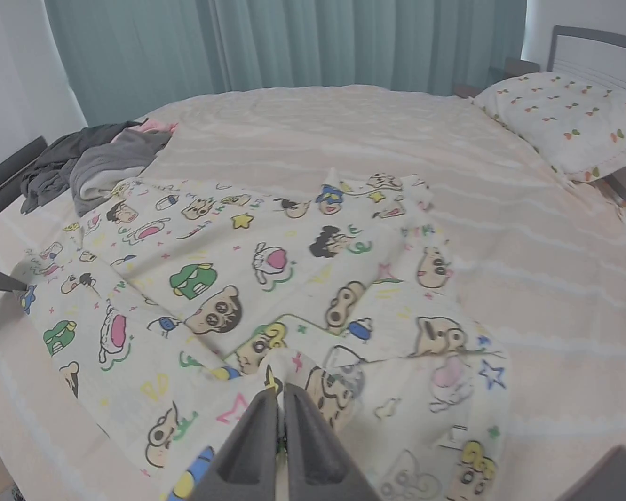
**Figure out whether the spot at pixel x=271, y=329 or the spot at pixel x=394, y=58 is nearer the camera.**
It's the spot at pixel x=271, y=329.

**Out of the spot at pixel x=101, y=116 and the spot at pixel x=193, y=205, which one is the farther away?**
The spot at pixel x=101, y=116 is more distant.

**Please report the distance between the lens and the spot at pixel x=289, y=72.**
It's roughly 124.9 centimetres from the lens.

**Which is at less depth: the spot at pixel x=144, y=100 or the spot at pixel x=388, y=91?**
It looks like the spot at pixel x=388, y=91 is nearer.

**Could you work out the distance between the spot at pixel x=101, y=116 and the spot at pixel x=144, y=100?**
It comes to 56.6 centimetres.

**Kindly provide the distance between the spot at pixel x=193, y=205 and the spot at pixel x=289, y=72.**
They're about 135.4 centimetres apart.

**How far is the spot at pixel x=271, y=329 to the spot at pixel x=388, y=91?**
I'd say 112.7 centimetres.

